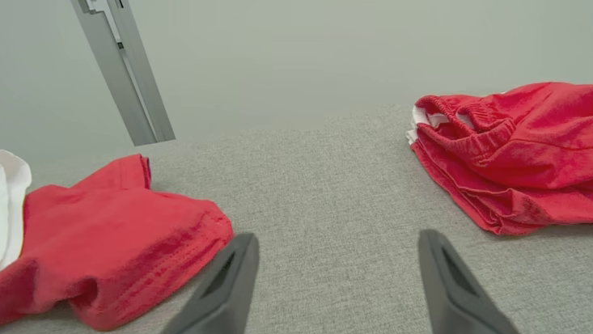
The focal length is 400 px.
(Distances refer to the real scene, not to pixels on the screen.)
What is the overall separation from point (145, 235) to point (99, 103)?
0.563 metres

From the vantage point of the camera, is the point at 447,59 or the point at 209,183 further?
the point at 447,59

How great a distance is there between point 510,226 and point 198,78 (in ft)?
1.934

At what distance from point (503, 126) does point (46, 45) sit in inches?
26.72

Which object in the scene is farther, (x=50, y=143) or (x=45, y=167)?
(x=50, y=143)

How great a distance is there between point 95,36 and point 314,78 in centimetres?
35.3

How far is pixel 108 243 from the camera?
21.5cm

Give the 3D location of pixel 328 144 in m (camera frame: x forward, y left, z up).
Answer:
(0.374, -0.029, 0.021)

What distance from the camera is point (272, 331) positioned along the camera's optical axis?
198 mm

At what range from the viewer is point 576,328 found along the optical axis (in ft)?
0.584

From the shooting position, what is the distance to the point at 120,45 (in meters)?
0.674

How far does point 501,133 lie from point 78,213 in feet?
0.889

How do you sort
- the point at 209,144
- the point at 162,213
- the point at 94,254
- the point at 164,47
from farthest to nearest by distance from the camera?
the point at 164,47 → the point at 209,144 → the point at 162,213 → the point at 94,254

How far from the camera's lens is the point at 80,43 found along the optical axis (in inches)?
26.02

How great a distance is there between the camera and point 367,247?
0.242 metres

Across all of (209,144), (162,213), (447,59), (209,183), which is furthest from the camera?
(447,59)

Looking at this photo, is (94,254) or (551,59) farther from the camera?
(551,59)

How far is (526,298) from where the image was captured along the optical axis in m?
0.197

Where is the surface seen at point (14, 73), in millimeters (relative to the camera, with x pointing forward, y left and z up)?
(671, 448, 147)

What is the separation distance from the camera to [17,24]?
63.8 centimetres

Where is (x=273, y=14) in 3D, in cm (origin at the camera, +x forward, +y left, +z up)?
(67.2, 3.5, 24.3)

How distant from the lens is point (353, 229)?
0.258 m

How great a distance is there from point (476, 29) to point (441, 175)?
53.3 centimetres
